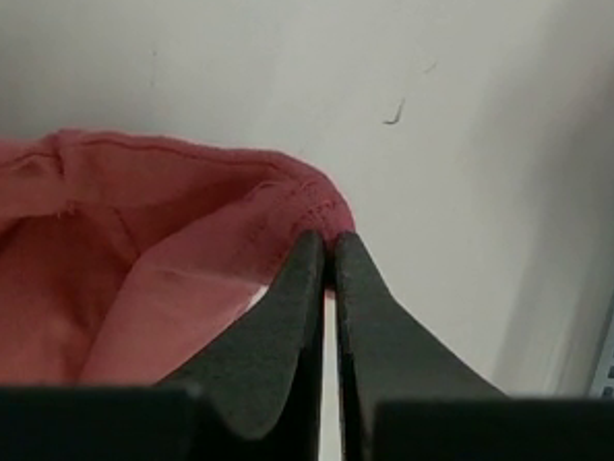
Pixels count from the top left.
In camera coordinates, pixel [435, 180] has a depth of 367 millimeters.
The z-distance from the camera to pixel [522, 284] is 395 millimeters.
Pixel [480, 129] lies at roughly 380 millimeters from the camera.
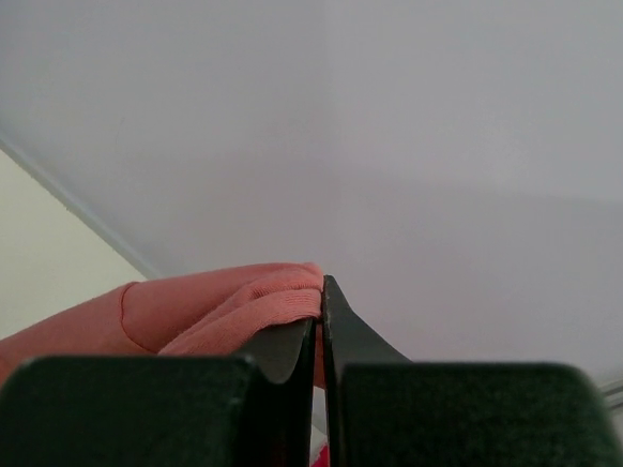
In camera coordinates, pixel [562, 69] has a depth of 467 millimeters.
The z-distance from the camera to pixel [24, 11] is 578 millimeters.
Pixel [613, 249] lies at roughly 550 millimeters from the camera.
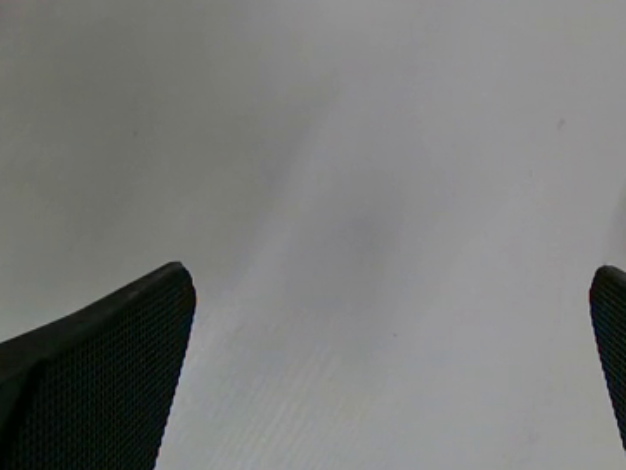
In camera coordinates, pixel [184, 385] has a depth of 235 millimeters.
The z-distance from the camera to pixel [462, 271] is 278 millimeters.
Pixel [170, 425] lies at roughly 234 millimeters from the camera.
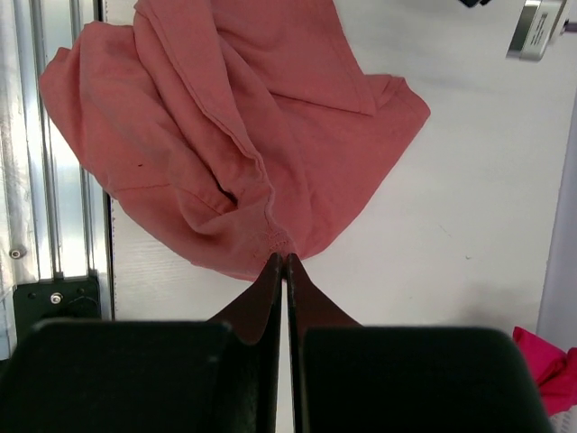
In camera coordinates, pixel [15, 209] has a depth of 319 millimeters.
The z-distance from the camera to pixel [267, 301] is 92 millimeters.
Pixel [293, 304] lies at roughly 91 millimeters from the camera.
